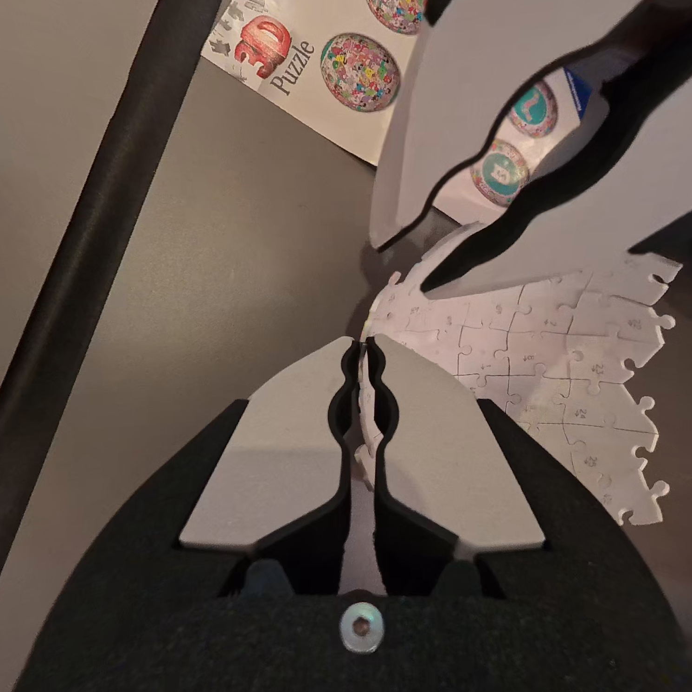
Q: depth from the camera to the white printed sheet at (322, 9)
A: 216 millimeters
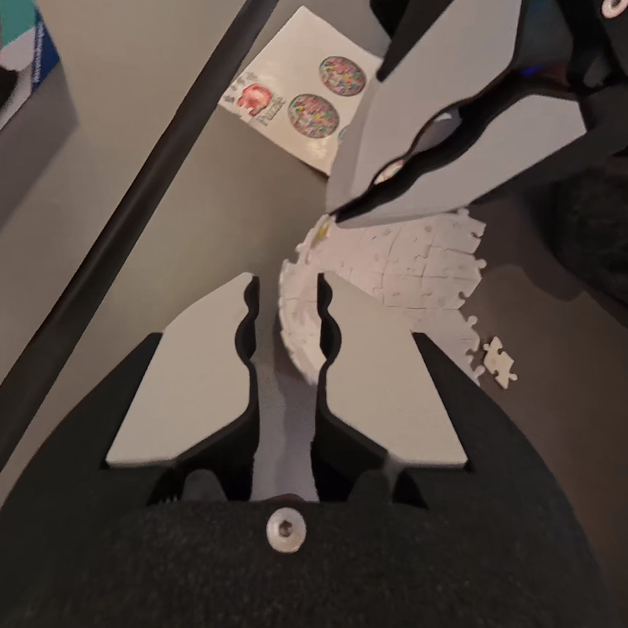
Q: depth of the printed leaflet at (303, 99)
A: 284 millimeters
